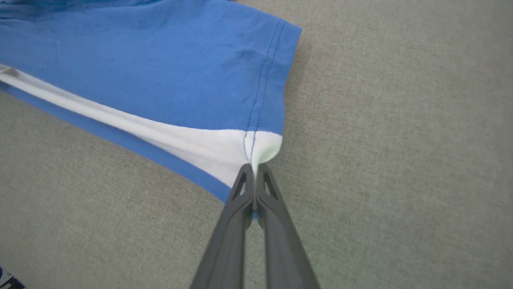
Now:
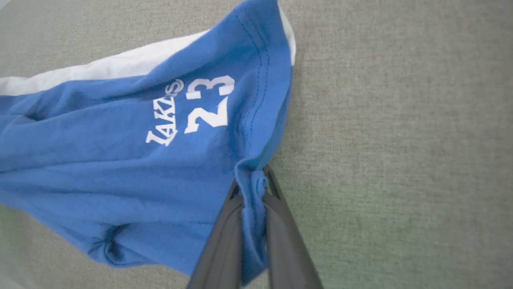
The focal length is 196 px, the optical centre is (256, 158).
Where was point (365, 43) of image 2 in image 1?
[325, 119]
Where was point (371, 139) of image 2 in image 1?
[301, 194]
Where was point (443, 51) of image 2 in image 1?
[377, 146]
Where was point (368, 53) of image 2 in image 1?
[324, 128]
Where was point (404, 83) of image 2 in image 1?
[340, 160]
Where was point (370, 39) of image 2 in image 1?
[329, 117]
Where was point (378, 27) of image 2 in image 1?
[339, 110]
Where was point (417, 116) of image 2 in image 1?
[339, 188]
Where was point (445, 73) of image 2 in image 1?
[371, 163]
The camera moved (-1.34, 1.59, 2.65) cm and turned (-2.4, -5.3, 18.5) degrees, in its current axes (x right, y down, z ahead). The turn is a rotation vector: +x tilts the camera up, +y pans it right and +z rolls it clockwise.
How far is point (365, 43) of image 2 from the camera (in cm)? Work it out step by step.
Match in image 1: (325, 119)
Lens distortion: small
Without the rotation = (325, 119) rotated by (2.4, 5.3, -18.5) degrees = (328, 85)
Shift in y = 85 − 43 = 42 px
Pixels from centre = 85 − 158 = -73 px
Depth = (focal length × move down − pixels from centre × move ahead) / shift = (196 × 1.59 − (-73) × 2.65) / 42 = (311.64 − (-193.45)) / 42 = 505.09 / 42 = 12.0 cm
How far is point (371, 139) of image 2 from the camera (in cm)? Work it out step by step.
Match in image 1: (301, 194)
Lens distortion: small
Without the rotation = (301, 194) rotated by (2.4, 5.3, -18.5) degrees = (328, 167)
Shift in x = 328 − 371 = -43 px
Pixels from centre = 328 − 256 = 72 px
Depth = (focal length × move right − pixels from centre × move ahead) / shift = (196 × (-1.34) − 72 × 2.65) / (-43) = (-262.64 − 190.8) / (-43) = -453.44 / (-43) = 10.5 cm
